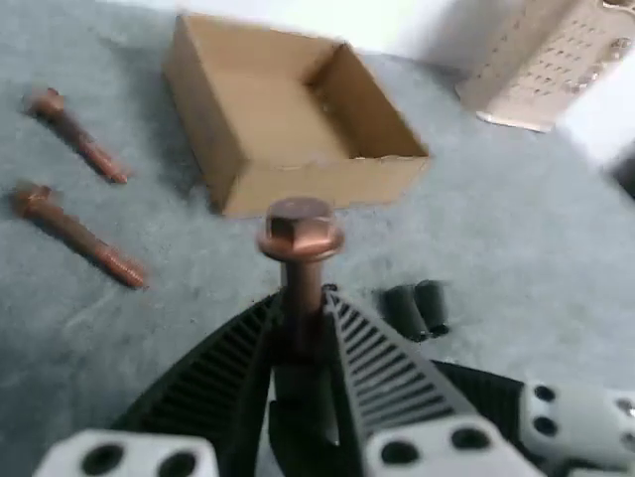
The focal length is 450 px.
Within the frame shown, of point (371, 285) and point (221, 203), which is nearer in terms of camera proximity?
point (221, 203)

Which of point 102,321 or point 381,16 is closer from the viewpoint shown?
point 102,321

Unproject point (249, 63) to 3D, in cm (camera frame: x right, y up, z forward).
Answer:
(-5.7, 14.5, 37.0)

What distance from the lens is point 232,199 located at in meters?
0.255

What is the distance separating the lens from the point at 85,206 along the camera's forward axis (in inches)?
9.46

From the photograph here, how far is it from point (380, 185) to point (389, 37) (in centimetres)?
29.1

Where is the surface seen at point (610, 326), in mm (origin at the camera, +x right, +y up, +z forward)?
(241, -72, 369)

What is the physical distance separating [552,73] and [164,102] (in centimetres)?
41.6

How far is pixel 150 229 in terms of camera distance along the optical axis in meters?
0.248

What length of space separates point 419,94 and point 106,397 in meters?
0.442

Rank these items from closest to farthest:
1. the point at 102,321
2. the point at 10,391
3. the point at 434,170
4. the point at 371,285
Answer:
the point at 10,391 < the point at 102,321 < the point at 371,285 < the point at 434,170

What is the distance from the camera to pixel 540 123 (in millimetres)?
561

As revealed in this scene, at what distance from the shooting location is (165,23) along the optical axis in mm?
383

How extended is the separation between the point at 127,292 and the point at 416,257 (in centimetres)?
19.7

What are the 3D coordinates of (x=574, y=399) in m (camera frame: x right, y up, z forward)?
(0.063, -0.039, 0.110)

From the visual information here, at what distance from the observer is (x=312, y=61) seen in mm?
396

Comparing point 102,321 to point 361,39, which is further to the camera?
point 361,39

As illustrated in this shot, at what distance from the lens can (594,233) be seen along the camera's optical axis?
18.33 inches

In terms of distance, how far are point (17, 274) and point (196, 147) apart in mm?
128

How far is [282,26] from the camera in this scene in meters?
0.463

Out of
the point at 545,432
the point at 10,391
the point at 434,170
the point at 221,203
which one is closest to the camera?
the point at 545,432

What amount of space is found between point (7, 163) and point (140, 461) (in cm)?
22.9

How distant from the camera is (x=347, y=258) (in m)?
0.296
